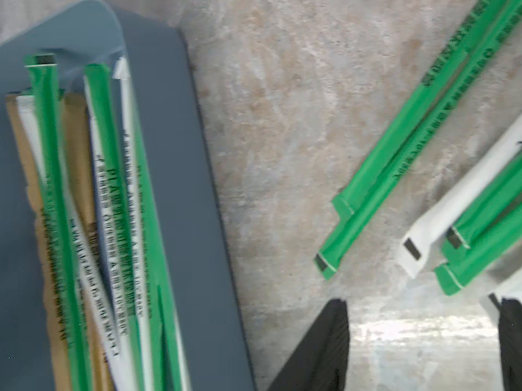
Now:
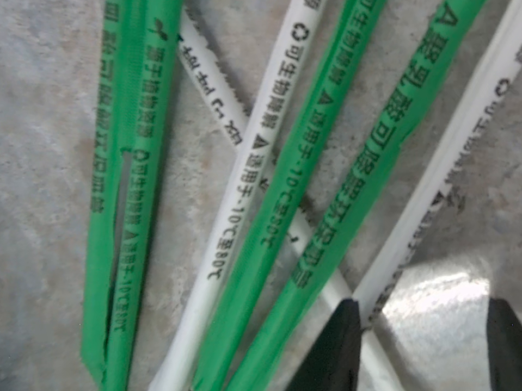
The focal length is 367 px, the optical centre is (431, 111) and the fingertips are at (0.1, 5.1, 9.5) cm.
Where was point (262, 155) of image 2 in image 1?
out of view
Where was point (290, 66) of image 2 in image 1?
out of view
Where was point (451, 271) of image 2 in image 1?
out of view
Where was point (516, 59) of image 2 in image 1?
out of view
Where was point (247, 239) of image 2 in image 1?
out of view
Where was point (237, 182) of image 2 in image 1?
out of view
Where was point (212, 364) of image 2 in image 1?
[484, 211]
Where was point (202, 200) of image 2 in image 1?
[496, 100]
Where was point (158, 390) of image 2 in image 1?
[432, 221]
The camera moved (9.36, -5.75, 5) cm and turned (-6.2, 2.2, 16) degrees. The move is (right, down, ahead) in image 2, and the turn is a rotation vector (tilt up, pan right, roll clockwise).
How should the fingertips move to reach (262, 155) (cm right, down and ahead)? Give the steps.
In image 1: out of view, so can't triangulate
Depth by eye: about 9.7 cm
Right of the camera = (x - centre x) * depth / focal length = (262 - 431) * 9.7 / 367 = -4.5 cm
Down from the camera = (y - centre y) * depth / focal length = (155 - 111) * 9.7 / 367 = 1.2 cm
From the fingertips = (right, down, depth) - fingertips = (-4.5, 1.2, 9.7) - (0.1, 5.1, 9.5) = (-4.6, -3.9, 0.2) cm
Between the fingers? no
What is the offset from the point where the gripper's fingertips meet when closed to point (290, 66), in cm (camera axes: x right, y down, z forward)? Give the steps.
In image 1: out of view, so can't triangulate
Depth by eye: about 9.0 cm
Right of the camera = (x - centre x) * depth / focal length = (290 - 431) * 9.0 / 367 = -3.5 cm
Down from the camera = (y - centre y) * depth / focal length = (66 - 111) * 9.0 / 367 = -1.1 cm
From the fingertips = (right, down, depth) - fingertips = (-3.5, -1.1, 9.0) - (0.1, 5.1, 9.5) = (-3.6, -6.2, -0.5) cm
Between the fingers? no
